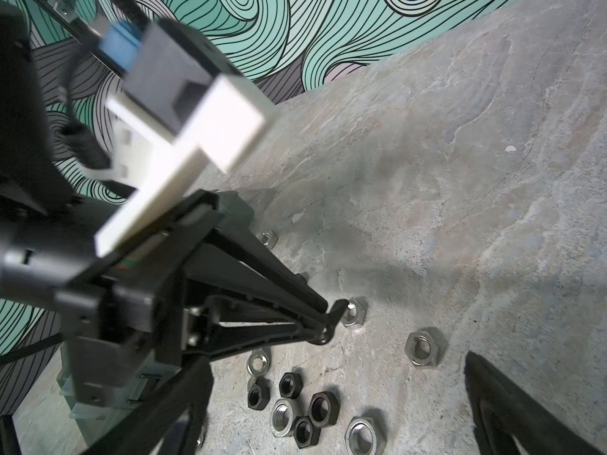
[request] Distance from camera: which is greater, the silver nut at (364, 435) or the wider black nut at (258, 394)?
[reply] wider black nut
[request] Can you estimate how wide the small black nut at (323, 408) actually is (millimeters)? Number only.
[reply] 25
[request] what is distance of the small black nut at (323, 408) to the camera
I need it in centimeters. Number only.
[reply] 20.0
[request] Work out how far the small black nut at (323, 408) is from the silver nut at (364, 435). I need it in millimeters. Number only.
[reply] 39
